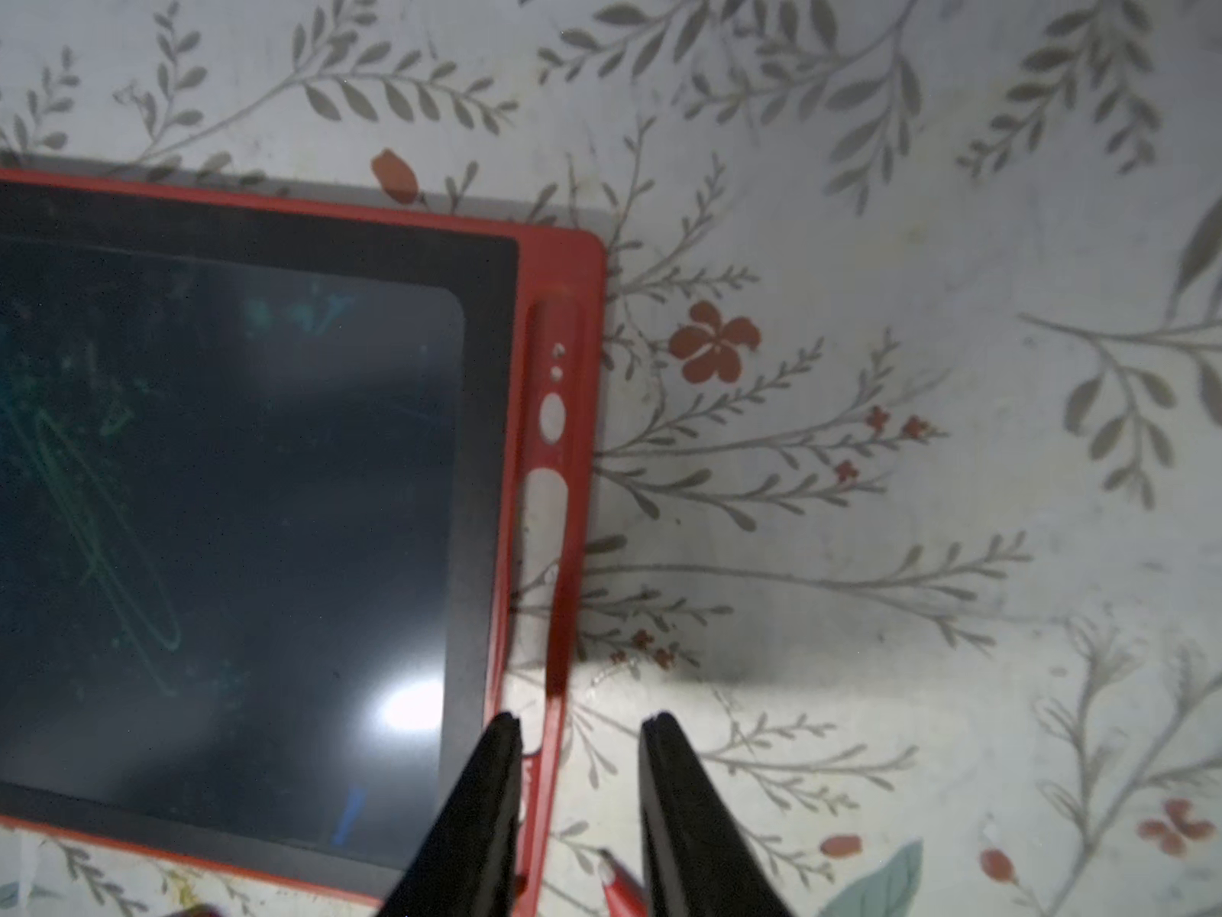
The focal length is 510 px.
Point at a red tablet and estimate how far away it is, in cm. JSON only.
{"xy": [226, 409], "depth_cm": 10.1}
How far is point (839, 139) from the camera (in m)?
0.084
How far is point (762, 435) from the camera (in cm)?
9.4
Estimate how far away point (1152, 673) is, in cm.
9.5
